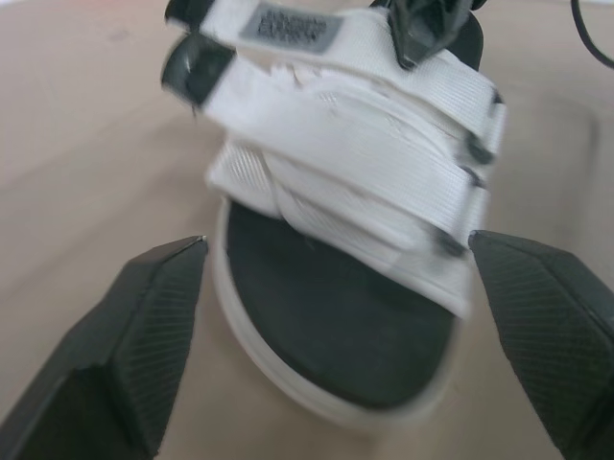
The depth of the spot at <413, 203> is 0.13m.
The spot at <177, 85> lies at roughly 0.15m from the camera.
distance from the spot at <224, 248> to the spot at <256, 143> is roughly 0.04m
